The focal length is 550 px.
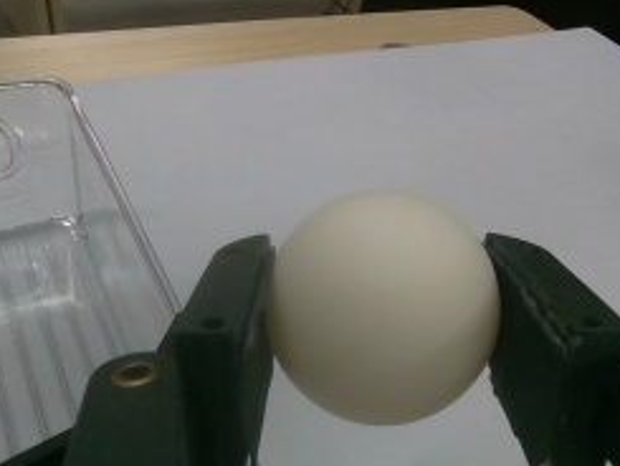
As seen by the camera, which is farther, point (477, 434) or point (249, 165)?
point (249, 165)

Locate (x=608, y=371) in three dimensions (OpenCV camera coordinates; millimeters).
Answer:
(34, 16, 61)

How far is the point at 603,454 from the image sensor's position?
6.5 centimetres

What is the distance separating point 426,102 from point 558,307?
1.195 ft

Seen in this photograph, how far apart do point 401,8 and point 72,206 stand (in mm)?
1341

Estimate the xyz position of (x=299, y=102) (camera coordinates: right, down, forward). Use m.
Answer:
(-0.007, -0.088, 0.375)

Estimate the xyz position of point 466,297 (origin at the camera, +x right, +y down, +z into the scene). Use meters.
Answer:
(0.021, 0.009, 0.073)

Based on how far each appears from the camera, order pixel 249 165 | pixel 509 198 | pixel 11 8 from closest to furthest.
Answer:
1. pixel 249 165
2. pixel 509 198
3. pixel 11 8

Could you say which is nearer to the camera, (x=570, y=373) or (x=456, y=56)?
(x=570, y=373)

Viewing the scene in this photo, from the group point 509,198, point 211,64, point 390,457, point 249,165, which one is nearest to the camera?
point 390,457

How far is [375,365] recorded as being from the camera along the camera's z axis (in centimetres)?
7.3

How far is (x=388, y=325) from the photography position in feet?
0.23

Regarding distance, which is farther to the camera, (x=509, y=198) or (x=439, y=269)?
(x=509, y=198)

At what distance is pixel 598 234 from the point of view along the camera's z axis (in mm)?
336

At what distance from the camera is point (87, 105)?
327 mm

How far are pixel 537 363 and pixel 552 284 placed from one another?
1.1 cm

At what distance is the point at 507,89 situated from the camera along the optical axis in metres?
0.45

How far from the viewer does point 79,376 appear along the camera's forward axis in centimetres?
20.9

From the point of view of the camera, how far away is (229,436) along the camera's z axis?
2.94 inches

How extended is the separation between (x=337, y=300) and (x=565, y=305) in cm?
2.8

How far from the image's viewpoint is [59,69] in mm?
377

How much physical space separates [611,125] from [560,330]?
0.45 m

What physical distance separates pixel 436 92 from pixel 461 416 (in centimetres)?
27.2
